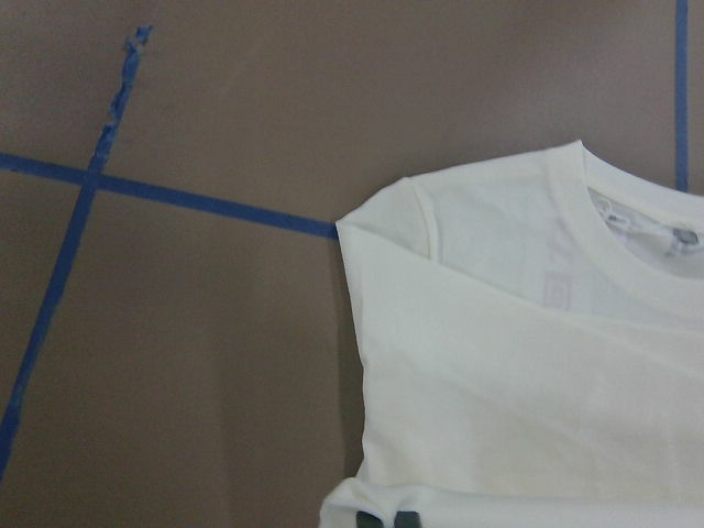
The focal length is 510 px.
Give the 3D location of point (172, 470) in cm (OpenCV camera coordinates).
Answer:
(-10.2, 11.5, 28.8)

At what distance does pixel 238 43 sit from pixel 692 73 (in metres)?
0.345

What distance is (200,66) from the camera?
35.1 cm

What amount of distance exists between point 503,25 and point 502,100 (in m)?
0.064

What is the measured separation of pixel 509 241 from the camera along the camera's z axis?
340 mm

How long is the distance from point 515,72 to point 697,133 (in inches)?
5.74

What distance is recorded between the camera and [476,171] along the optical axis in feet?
1.152

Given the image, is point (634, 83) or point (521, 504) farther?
point (634, 83)

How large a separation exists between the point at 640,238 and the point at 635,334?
0.068 m

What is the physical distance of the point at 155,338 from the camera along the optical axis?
30.5cm

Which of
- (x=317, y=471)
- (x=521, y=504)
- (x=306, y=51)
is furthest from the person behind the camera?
(x=306, y=51)

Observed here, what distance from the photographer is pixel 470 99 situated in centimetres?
36.7

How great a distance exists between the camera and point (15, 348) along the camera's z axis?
295 millimetres

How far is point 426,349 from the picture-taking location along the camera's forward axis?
313mm

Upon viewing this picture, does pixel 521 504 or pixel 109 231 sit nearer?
pixel 521 504

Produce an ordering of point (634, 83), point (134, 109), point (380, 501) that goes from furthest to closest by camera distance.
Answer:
point (634, 83)
point (134, 109)
point (380, 501)

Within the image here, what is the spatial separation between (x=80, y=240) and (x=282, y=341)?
0.454ft

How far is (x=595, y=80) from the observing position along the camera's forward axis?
382mm

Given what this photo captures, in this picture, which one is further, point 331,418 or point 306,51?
point 306,51

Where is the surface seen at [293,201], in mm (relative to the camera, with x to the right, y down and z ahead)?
(-39, -43, 334)

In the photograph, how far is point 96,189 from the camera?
32.3 cm

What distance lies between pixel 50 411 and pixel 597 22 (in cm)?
46.4

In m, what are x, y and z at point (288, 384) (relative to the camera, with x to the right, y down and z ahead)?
(-0.038, 0.070, 0.306)
